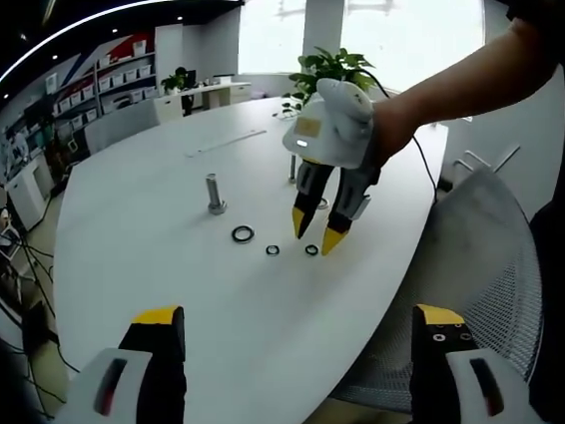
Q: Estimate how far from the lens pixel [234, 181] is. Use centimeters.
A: 43.2 cm
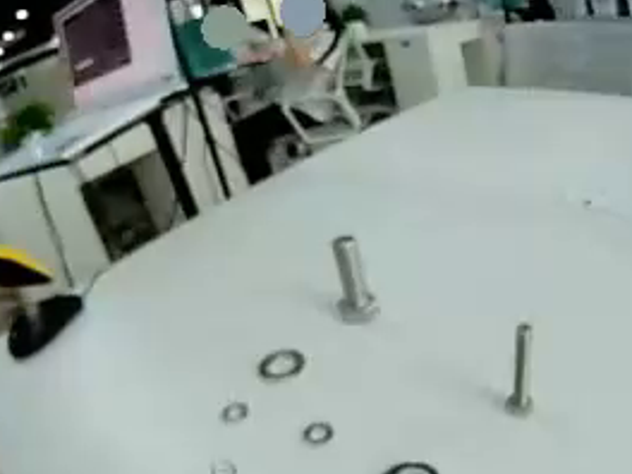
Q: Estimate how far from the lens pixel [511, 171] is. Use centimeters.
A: 61.3 cm
